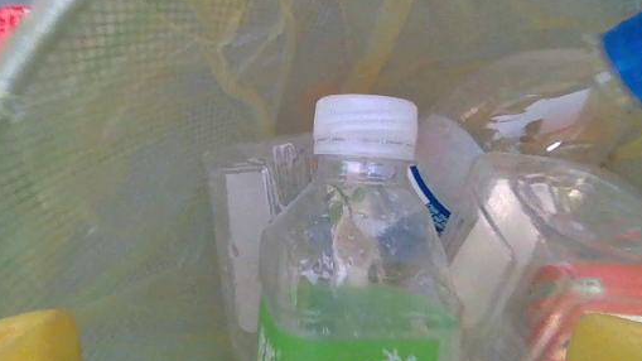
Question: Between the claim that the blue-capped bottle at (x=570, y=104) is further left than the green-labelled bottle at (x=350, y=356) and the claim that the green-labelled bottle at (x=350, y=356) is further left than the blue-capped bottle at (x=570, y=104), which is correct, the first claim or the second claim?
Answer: The second claim.

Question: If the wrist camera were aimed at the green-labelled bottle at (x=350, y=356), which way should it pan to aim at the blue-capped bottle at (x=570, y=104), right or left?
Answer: Right.

